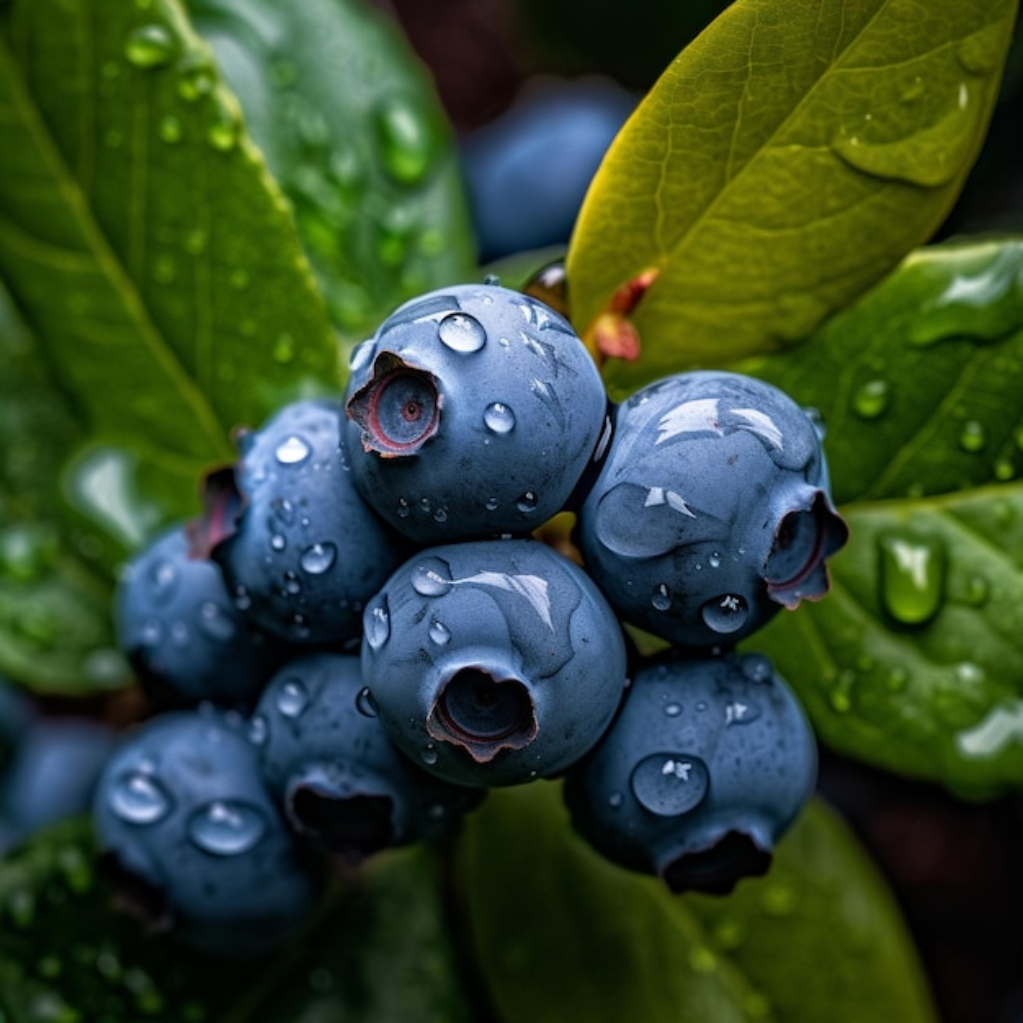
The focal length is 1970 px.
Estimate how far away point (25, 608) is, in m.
0.15
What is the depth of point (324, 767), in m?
0.11
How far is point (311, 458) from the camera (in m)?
0.11
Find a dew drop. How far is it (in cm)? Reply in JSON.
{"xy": [911, 577], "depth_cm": 12.5}
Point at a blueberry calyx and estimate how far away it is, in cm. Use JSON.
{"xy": [804, 553], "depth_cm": 10.4}
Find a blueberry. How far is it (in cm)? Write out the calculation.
Position in the image: (710, 509)
Opposite edges: (674, 643), (746, 378)
Apparent span = √((746 - 674)² + (643 - 378)²) = 275 px
Actual span ≈ 1.4 cm
Distance = focal length × actual span / apparent span = 1970 × 1.4 / 275 = 10.0 cm
